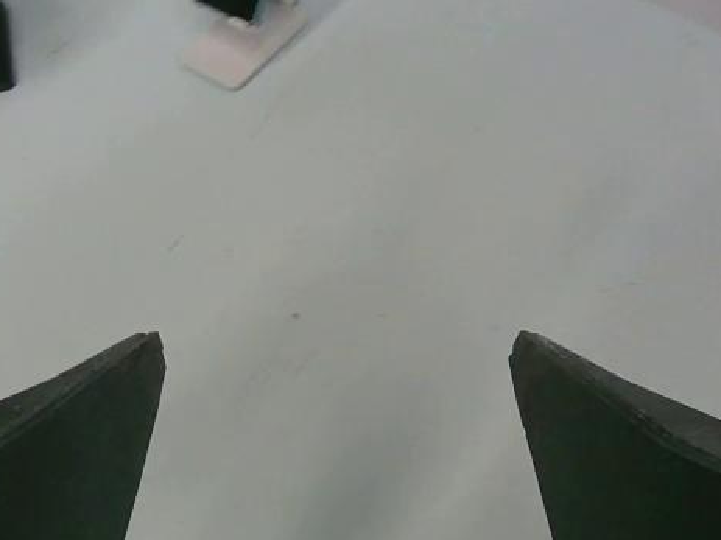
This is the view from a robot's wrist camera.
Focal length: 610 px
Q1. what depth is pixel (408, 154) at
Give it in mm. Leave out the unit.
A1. 471

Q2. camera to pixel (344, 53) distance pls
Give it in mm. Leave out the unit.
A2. 525

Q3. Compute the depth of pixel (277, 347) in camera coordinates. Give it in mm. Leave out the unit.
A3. 391

